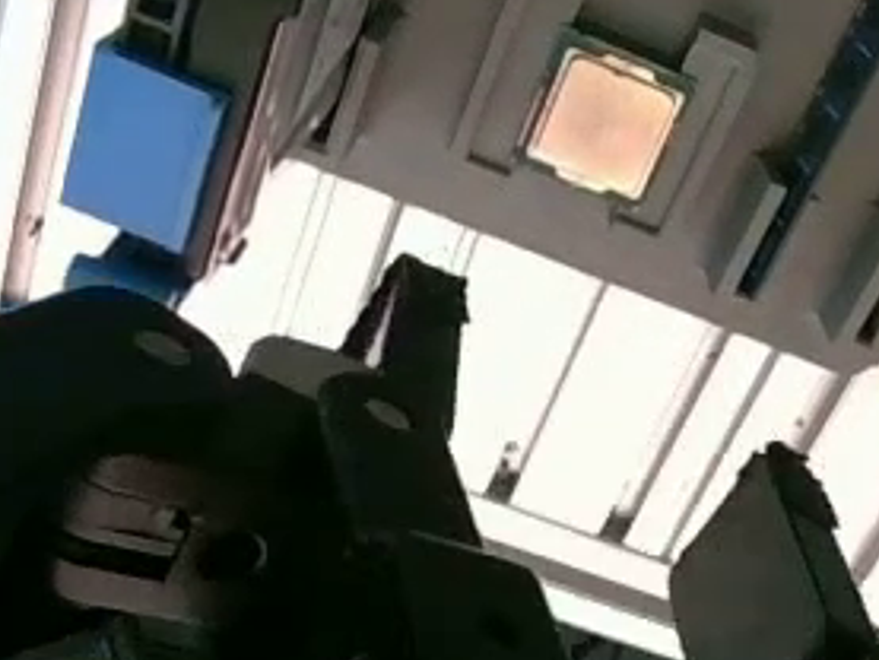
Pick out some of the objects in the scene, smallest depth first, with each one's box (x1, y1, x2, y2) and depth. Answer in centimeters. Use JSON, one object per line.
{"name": "blue plastic block", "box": [63, 38, 228, 251], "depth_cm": 18.9}
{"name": "square metal chip", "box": [520, 38, 689, 203], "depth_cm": 32.3}

